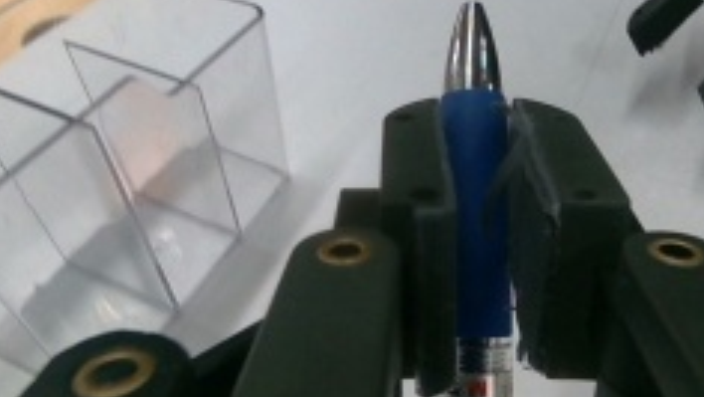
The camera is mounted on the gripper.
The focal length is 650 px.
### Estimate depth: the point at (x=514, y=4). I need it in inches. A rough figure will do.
16

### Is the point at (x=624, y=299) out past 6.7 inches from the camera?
No

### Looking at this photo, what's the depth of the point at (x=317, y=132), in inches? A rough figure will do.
13

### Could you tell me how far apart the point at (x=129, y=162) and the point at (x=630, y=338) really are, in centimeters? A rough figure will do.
17

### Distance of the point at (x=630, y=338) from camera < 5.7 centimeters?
No

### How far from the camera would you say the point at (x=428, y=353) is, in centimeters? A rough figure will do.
8

